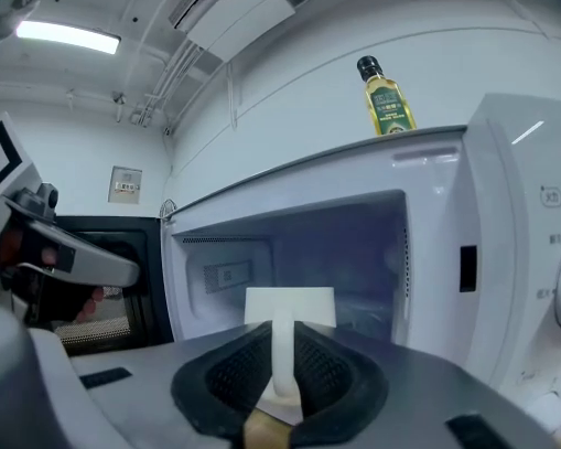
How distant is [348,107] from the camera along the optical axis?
0.76m

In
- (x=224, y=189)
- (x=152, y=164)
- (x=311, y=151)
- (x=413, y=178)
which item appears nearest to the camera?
(x=413, y=178)

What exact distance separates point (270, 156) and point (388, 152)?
1.08 m

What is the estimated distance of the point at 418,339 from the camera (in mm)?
62

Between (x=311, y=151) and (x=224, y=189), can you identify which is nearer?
(x=224, y=189)

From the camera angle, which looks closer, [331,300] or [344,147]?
[344,147]

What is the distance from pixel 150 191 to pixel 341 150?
2859 millimetres

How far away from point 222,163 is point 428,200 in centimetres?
157.4

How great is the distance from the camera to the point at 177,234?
21.8 centimetres

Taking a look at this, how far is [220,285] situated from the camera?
31.5 cm

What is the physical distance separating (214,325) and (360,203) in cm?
30.9

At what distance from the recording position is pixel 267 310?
4.61 inches

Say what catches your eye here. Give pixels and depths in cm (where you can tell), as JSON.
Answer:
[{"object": "white microwave", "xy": [518, 192]}, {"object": "cream ceramic cup", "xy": [290, 306], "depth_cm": 11.4}]

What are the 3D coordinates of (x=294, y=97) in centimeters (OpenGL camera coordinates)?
(9.0, 85.7, -98.3)

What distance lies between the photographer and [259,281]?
0.40 metres

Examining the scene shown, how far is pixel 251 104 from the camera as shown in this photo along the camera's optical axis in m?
1.25

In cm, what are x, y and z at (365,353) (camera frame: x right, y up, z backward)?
(3.7, -5.5, -5.5)

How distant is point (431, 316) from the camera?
0.198 ft
